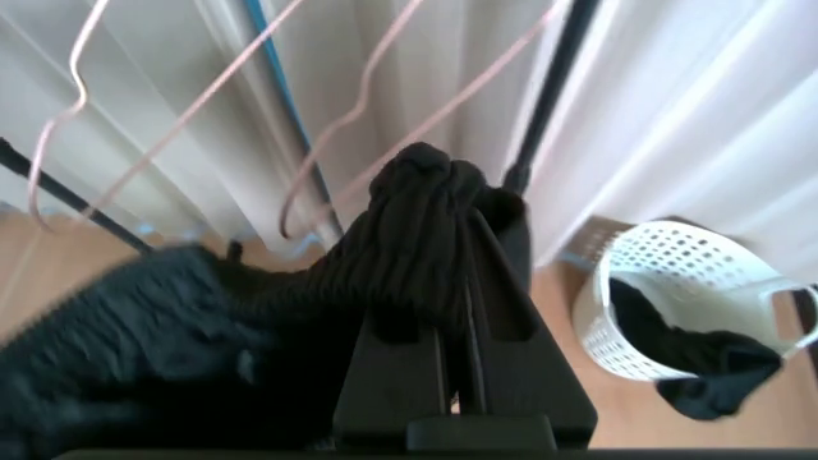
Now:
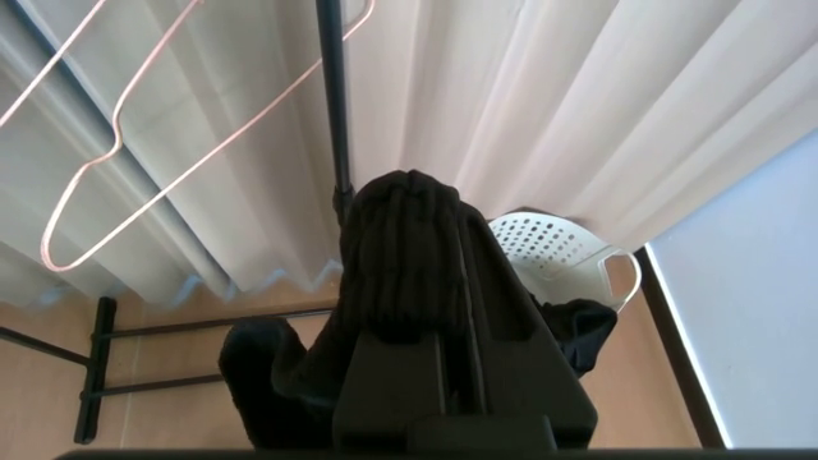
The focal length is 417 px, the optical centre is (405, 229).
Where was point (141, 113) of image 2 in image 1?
[312, 68]
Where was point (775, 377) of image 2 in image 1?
out of view
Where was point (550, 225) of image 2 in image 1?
[703, 241]
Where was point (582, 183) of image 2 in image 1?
[764, 199]
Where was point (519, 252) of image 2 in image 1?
[653, 265]
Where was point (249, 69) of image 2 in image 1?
[430, 30]
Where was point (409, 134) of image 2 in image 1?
[572, 119]
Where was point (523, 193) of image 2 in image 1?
[679, 203]
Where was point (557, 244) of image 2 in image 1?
[706, 264]
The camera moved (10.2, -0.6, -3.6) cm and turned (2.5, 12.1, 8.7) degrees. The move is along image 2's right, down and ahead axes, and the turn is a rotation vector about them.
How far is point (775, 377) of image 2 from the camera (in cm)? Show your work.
Same point in image 1: out of view, so can't triangulate
Depth by eye ≈ 104.1 cm
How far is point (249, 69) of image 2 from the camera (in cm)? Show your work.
Same point in image 1: (430, 30)
Lens distortion: small
Corrected for the turn = (430, 30) rotated by (-2.5, -12.1, -8.7) degrees = (313, 54)
Disparity in x = 313 - 249 = 64 px
Pixels from centre = 313 - 405 = -92 px
Depth = (focal length * move right - pixels from centre * move ahead) / disparity = (417 * 10.2 - (-92) * (-3.6)) / 64 = (4253.4 - 331.2) / 64 = 3922.2 / 64 = 61.3 cm
